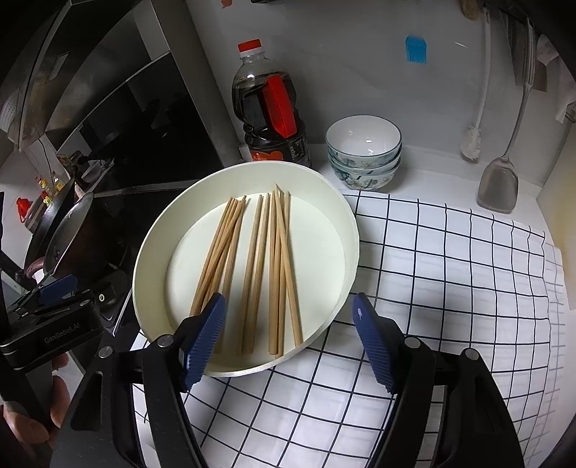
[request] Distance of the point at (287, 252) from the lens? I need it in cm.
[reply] around 28 centimetres
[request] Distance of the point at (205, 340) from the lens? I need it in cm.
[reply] around 9 centimetres
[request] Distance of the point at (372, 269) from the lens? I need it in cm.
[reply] around 27 centimetres
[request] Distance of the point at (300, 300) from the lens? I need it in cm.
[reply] around 25 centimetres
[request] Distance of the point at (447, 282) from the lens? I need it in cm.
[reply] around 24 centimetres
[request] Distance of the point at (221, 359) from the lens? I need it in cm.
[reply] around 22 centimetres
